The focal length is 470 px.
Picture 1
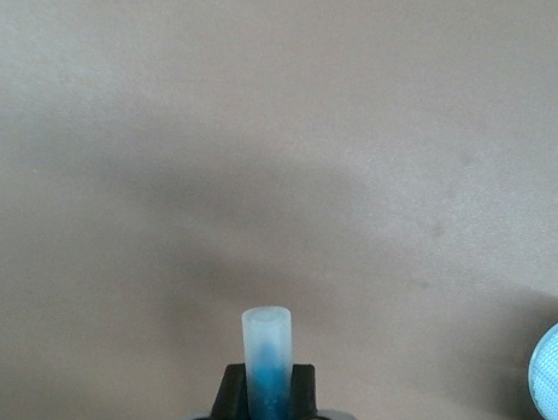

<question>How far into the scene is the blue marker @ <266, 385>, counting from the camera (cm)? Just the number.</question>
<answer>14.7</answer>
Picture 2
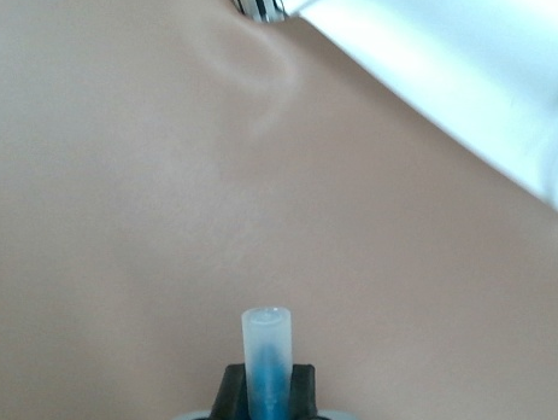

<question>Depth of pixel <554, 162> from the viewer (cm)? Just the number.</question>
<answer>45.8</answer>
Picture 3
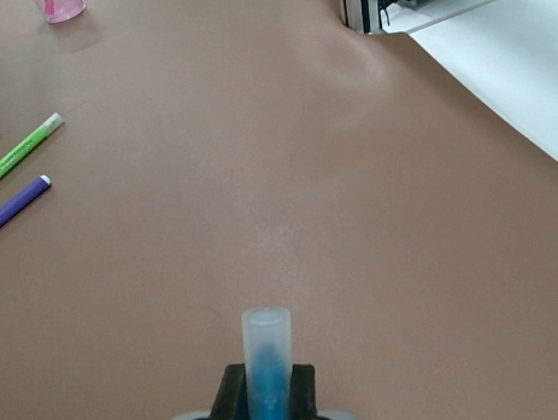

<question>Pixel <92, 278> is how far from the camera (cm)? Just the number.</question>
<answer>45.9</answer>
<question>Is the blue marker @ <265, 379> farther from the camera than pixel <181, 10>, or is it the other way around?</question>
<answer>pixel <181, 10></answer>
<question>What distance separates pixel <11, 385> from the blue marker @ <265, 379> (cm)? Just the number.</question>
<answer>35.0</answer>
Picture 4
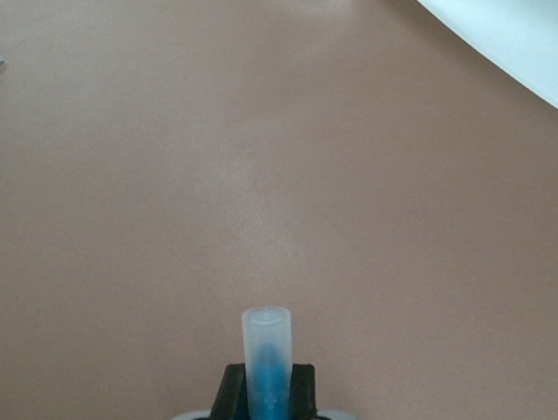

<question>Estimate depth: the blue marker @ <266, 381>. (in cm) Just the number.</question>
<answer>14.7</answer>
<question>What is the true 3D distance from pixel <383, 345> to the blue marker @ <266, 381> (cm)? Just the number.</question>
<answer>17.1</answer>
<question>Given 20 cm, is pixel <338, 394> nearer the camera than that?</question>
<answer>No</answer>
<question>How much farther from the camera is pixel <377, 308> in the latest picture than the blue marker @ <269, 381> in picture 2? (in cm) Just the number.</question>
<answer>17.4</answer>
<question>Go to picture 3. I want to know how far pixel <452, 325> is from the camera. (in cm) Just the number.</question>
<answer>34.4</answer>
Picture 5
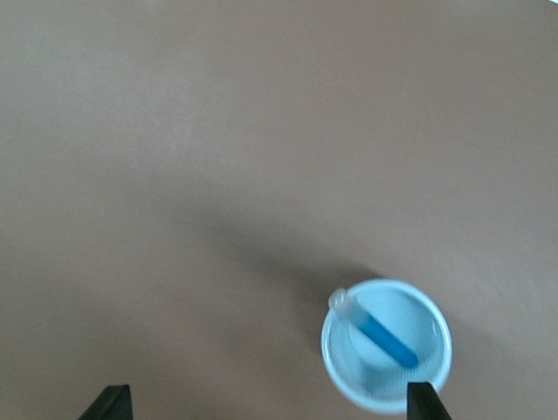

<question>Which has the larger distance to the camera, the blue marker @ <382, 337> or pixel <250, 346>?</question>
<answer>pixel <250, 346></answer>
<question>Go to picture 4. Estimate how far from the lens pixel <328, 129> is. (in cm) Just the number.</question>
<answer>42.6</answer>
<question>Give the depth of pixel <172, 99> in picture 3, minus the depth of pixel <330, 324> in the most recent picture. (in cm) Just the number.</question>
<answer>30.9</answer>
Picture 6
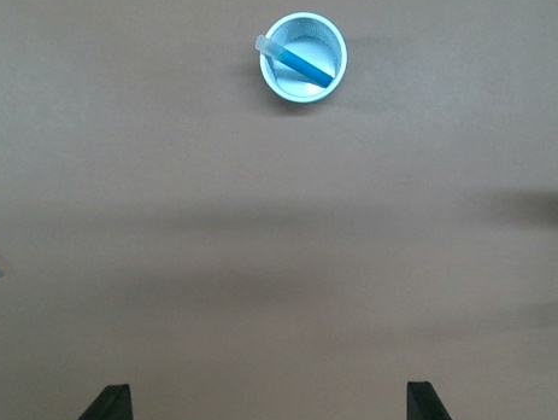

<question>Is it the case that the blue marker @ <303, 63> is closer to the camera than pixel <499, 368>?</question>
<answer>Yes</answer>
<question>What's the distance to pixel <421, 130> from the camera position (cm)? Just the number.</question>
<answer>57.5</answer>
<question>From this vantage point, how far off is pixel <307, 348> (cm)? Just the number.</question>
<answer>63.3</answer>
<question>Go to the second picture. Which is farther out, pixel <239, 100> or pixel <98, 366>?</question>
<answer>pixel <239, 100></answer>
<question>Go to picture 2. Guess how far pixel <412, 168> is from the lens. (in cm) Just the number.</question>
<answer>48.1</answer>
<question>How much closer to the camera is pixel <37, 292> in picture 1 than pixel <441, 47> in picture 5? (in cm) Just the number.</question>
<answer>11.8</answer>
